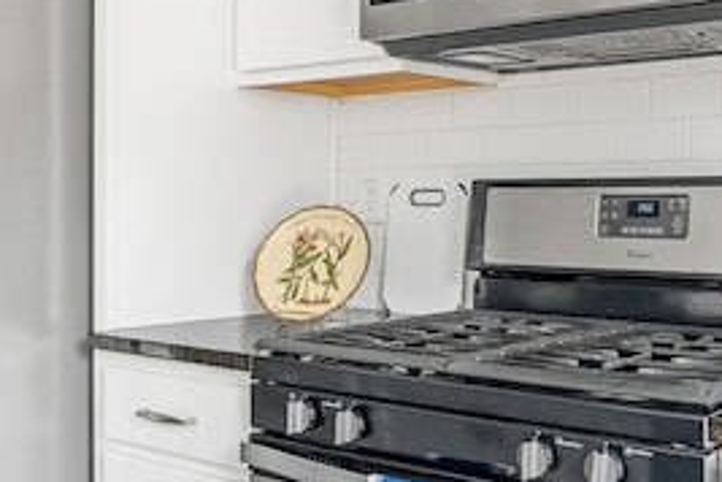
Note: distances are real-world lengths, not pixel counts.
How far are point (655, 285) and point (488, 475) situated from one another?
66cm

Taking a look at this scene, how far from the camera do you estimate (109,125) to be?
2220 millimetres

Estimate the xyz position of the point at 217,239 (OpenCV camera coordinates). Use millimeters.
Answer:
(-299, -4, 2432)

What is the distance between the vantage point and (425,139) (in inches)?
98.0

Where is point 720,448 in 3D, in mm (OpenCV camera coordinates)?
(427, 246, 1328)

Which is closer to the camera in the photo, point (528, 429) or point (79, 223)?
point (528, 429)

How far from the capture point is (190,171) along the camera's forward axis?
2.37 meters

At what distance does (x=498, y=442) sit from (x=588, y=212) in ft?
2.47

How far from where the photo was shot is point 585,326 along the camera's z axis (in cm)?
200

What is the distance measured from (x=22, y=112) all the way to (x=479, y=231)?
2.98 feet

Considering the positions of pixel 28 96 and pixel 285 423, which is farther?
pixel 28 96

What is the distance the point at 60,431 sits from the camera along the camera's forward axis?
7.45 feet

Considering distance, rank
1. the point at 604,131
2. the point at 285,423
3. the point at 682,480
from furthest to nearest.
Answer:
the point at 604,131 > the point at 285,423 > the point at 682,480

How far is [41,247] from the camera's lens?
7.34 ft

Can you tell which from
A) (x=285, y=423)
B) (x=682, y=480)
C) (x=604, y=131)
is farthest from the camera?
(x=604, y=131)

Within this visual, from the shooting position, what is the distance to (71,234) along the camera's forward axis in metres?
2.28

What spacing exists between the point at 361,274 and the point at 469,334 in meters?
0.53

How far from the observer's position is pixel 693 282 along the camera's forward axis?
1.96 m

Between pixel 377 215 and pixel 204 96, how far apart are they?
1.55 ft

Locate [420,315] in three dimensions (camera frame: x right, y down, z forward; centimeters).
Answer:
(13, 15, 237)

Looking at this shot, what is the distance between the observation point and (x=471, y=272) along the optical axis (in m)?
2.29

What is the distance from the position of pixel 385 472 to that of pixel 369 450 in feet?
0.13

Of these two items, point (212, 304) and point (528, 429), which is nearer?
point (528, 429)
